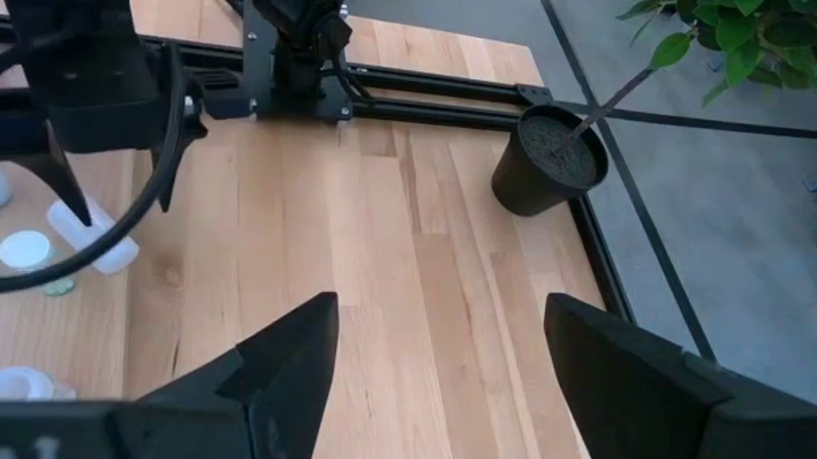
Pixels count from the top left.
- The plant pot located at (530, 186) sideways from the fingers: how far, in centimetres?
- 14.0 centimeters to the right
- In this picture, the bottle located at (26, 251) is left of the gripper or right?
- left
- Estimate how much forward motion is left before the fingertips come level with the plant pot located at (530, 186). Answer in centimetres.
- 40.4 centimeters
